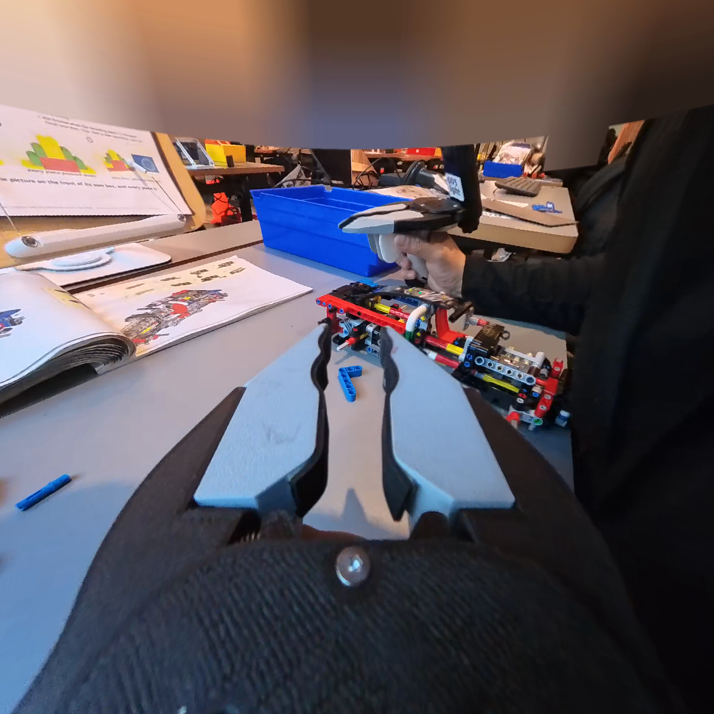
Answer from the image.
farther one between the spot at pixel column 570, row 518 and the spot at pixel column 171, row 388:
The spot at pixel column 171, row 388
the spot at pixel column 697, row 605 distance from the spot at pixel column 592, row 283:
32.8 centimetres
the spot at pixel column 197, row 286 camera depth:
43.2 centimetres
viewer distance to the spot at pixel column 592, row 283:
35.9 centimetres
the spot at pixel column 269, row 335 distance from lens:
33.9 centimetres
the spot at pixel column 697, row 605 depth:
13.3 centimetres
